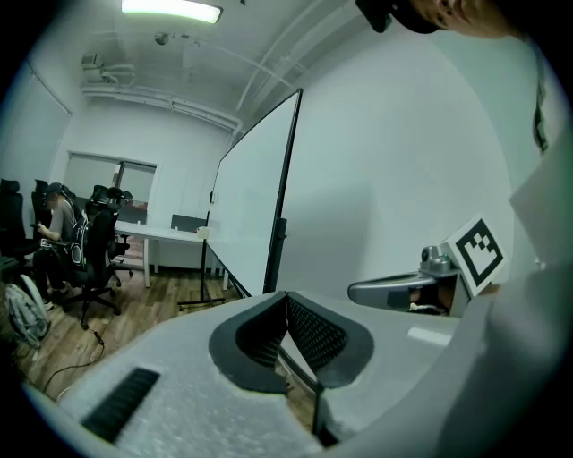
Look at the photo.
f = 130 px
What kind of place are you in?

An office or lab room

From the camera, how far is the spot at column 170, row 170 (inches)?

70.9 inches

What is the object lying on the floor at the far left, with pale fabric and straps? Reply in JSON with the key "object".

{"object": "backpack"}

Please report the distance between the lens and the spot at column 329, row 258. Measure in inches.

30.3 inches

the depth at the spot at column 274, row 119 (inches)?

21.2 inches

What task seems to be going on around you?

No clear task can be made out, as your gripper doesn't seem to be holding anything.

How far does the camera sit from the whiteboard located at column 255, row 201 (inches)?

21.1 inches

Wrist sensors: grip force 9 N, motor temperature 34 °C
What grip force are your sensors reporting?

9 N

